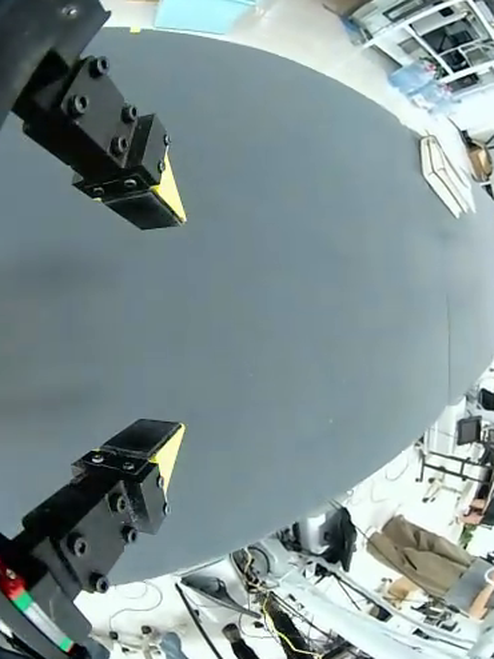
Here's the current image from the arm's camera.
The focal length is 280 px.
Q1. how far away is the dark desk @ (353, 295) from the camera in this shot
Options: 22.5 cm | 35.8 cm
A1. 35.8 cm

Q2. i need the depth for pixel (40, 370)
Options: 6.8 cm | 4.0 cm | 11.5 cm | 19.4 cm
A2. 19.4 cm

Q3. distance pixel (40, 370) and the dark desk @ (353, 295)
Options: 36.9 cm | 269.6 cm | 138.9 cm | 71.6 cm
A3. 36.9 cm

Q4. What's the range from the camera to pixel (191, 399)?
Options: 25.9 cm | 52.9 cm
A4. 25.9 cm

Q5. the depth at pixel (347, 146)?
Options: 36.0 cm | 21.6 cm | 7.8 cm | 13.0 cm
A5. 36.0 cm

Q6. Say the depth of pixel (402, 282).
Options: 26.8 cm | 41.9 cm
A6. 41.9 cm

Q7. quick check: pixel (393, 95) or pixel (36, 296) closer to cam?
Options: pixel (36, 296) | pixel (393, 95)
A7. pixel (36, 296)

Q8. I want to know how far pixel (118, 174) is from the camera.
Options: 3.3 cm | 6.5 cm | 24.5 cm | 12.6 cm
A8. 6.5 cm

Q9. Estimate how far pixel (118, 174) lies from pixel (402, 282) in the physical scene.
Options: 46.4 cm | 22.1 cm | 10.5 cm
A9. 46.4 cm

